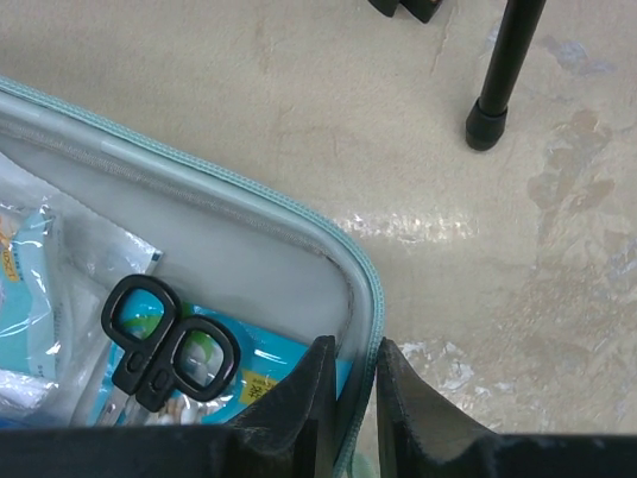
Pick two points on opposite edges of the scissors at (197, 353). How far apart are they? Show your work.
Actual size ~ 4.7 cm
Edge pixels: (123, 350), (238, 355)
Size in pixels = sqrt((238 - 123)**2 + (355 - 350)**2) = 115 px
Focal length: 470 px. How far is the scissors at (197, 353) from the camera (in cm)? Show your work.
Distance from the camera = focal length * actual size / size in pixels = 470 * 4.7 / 115 = 19.2 cm
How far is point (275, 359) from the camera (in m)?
0.19
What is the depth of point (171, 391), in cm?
18.8
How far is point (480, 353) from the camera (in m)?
0.24
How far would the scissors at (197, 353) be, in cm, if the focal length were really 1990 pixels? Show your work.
Distance from the camera = focal length * actual size / size in pixels = 1990 * 4.7 / 115 = 81.3 cm
